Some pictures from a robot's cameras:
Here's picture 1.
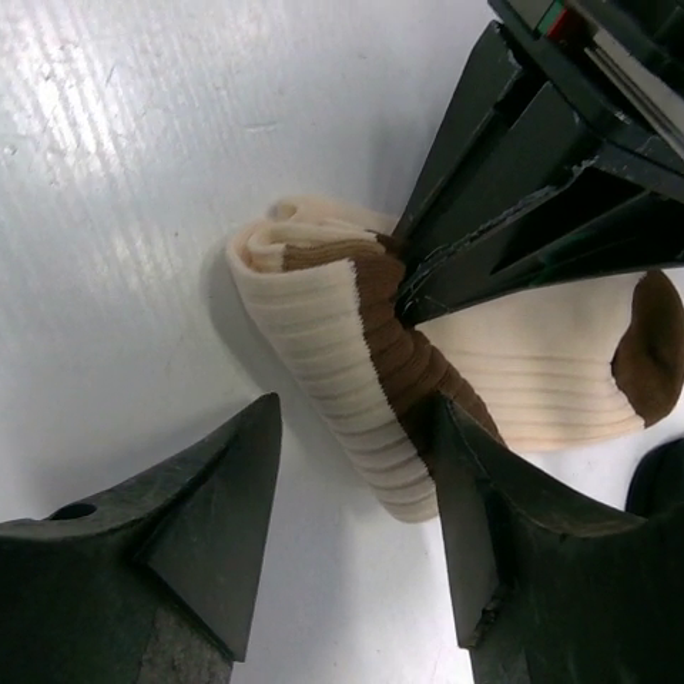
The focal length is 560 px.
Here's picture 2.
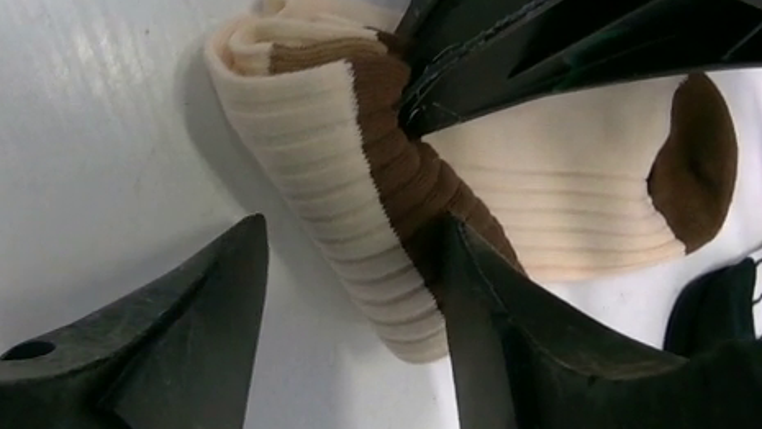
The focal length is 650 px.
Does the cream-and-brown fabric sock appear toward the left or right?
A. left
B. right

B

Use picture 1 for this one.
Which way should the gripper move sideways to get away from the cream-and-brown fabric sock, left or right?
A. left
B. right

A

